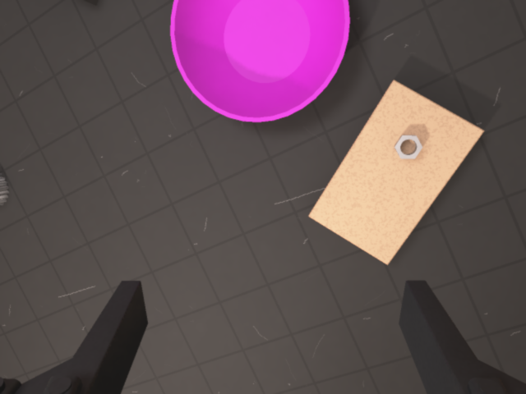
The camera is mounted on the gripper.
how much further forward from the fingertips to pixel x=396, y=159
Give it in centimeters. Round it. 18
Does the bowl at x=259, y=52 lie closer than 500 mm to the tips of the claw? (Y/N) Y
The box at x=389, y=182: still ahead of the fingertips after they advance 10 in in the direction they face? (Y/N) N
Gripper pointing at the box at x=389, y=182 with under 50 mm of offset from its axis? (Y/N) N
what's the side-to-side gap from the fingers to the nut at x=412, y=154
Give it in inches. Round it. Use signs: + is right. 4
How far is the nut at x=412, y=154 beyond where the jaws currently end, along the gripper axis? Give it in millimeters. 167
